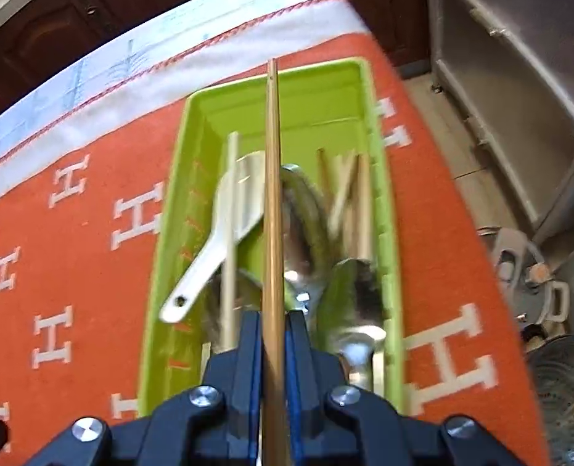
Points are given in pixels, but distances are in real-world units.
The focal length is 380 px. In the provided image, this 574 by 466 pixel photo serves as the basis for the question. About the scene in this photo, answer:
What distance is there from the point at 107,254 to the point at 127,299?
4.4 cm

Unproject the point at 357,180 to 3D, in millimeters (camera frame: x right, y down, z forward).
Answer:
(41, -30, 214)

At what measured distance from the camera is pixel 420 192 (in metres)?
0.208

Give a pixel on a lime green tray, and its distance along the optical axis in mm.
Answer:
[325,94], 228 mm

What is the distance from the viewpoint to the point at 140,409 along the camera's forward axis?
0.151 meters

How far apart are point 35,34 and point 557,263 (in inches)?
51.15

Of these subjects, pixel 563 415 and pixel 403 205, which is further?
pixel 563 415

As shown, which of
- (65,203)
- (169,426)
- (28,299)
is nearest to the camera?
(169,426)

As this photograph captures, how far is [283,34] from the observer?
30.8 cm

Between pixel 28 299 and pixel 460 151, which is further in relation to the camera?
pixel 460 151

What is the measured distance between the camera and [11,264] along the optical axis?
0.290 meters

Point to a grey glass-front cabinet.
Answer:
[547, 2]

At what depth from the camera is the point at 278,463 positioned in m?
0.088

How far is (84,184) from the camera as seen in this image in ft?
0.979

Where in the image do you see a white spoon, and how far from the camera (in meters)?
(208, 254), 0.198 meters

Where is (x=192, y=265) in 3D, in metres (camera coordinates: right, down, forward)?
(-0.053, 0.018, 0.206)

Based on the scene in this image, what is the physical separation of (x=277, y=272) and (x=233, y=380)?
0.047 metres

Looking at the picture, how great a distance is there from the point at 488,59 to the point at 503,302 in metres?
0.688

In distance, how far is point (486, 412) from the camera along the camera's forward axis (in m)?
0.149

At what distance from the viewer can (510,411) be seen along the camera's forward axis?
145 millimetres
